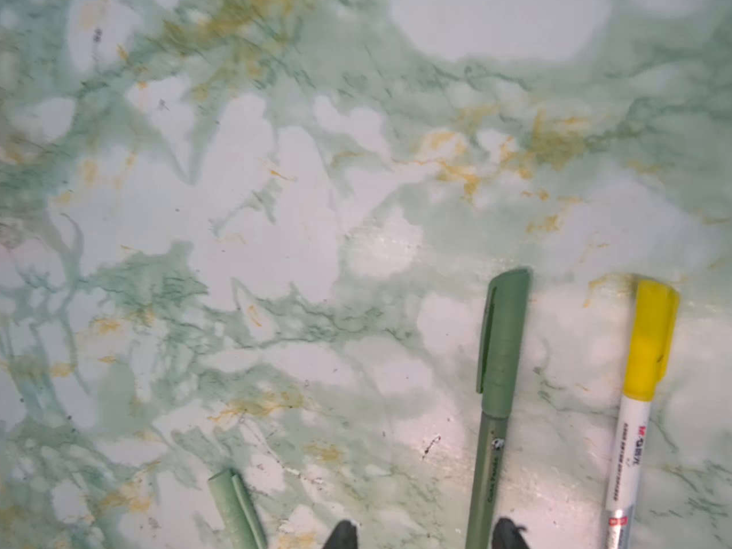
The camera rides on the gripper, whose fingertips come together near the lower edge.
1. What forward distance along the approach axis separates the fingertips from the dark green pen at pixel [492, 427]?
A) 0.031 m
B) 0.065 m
B) 0.065 m
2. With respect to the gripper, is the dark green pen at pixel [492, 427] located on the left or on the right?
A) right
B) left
A) right
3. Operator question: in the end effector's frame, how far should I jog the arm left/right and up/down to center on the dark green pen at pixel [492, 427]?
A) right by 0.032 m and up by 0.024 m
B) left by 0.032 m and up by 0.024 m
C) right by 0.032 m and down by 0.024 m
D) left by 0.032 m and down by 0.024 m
C) right by 0.032 m and down by 0.024 m
